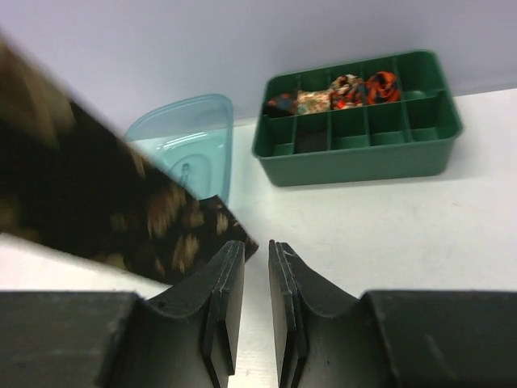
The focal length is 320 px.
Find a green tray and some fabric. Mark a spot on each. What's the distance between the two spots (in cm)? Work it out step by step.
Green tray: pixel (386, 133), depth: about 55.8 cm
Fabric: pixel (381, 85), depth: about 56.6 cm
Gap across the image: about 8.8 cm
Depth gap = 56.6 - 55.8 = 0.8 cm
Straight-line distance = sqrt(gap across the image^2 + depth gap^2) = sqrt(8.8^2 + 0.8^2) = 8.8 cm
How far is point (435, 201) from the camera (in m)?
0.457
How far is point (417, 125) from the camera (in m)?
0.538
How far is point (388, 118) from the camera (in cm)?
53.6
